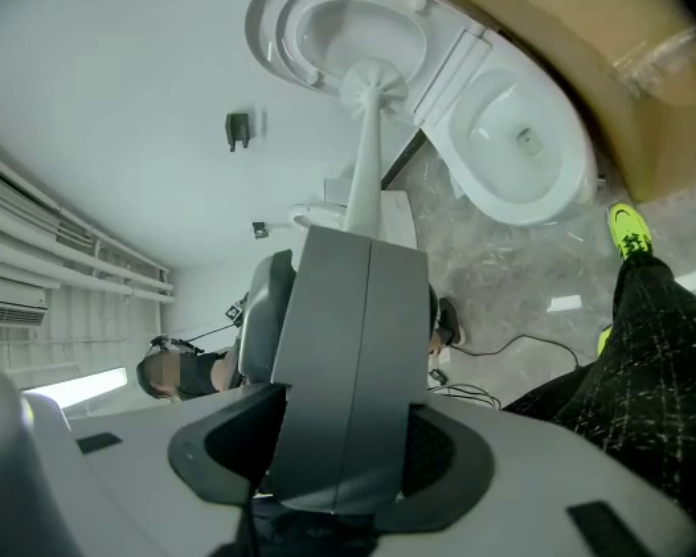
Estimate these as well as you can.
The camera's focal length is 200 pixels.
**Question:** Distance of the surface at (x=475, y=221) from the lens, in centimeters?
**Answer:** 94.8 cm.

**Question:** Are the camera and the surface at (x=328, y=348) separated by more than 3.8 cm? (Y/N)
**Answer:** Y.

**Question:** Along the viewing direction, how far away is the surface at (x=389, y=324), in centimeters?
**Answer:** 9.3 cm.

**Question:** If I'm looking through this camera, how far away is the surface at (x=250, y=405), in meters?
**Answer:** 0.065 m.

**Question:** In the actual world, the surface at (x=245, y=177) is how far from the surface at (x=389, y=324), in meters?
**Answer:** 1.539 m.

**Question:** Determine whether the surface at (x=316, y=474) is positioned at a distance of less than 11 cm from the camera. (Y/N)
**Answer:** Y.

